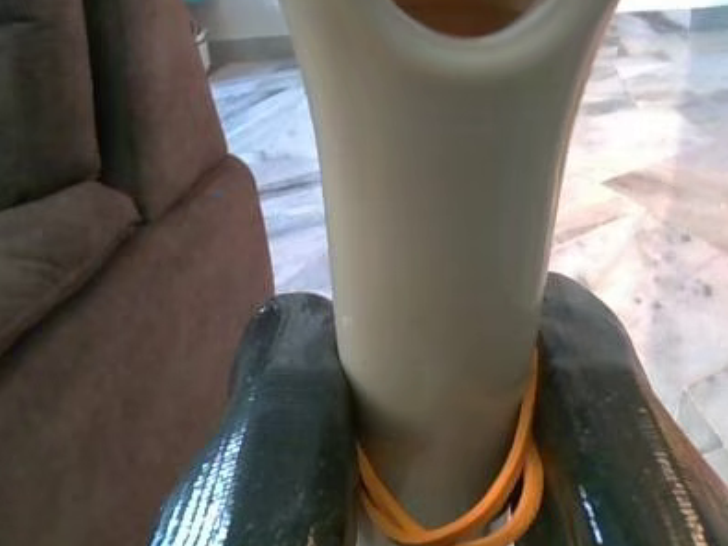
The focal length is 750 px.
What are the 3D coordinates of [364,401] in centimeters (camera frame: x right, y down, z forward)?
(0.0, 1.3, 7.4)

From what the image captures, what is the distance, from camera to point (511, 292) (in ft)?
0.218

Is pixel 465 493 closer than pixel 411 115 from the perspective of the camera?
No

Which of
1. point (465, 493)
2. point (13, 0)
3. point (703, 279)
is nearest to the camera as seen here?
point (465, 493)

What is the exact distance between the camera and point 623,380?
70mm

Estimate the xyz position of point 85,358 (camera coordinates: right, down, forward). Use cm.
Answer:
(-28.5, 8.8, 77.1)

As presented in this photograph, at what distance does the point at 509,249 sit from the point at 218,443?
0.100 ft

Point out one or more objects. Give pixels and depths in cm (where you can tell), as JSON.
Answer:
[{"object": "yellow rubber band", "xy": [446, 537]}, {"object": "small broom", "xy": [441, 307], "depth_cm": 6.5}]

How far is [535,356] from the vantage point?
2.94 inches

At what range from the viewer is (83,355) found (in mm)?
769

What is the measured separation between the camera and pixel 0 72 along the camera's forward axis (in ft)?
2.537

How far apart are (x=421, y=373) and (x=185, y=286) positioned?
0.843 meters

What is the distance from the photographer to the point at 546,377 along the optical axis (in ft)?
0.238

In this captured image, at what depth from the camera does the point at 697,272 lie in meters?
1.317

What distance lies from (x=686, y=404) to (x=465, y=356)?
112.0 cm

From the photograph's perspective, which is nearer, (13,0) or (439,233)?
(439,233)

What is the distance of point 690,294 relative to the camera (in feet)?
4.179

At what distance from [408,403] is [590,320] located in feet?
0.080
